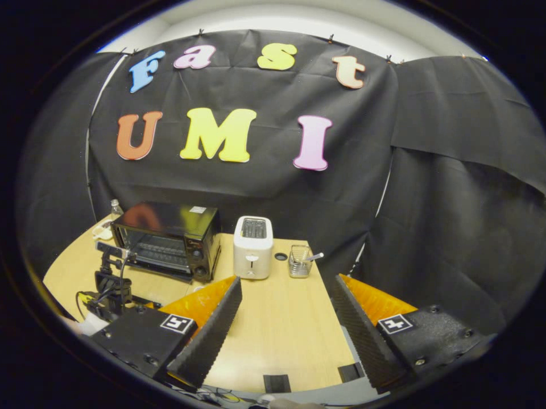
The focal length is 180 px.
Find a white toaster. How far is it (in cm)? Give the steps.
Position in the image: (253, 230)
Edge pixels: (234, 247), (272, 247)
Span in the image = 272 - 234 = 38 px
True span ≈ 11.6 cm
Distance = focal length · true span / span in the image = 180 · 11.6 / 38 = 54.9 cm
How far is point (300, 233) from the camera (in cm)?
95.8
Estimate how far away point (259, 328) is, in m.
0.376
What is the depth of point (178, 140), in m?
0.756
